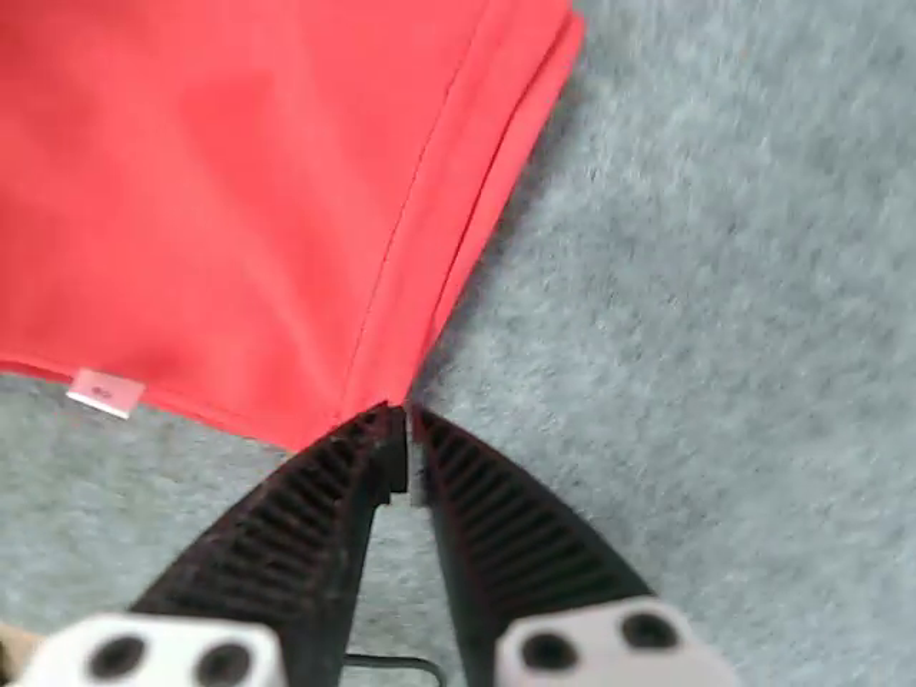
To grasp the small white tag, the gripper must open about 1.1 cm.
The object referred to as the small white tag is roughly 2.0 cm long.
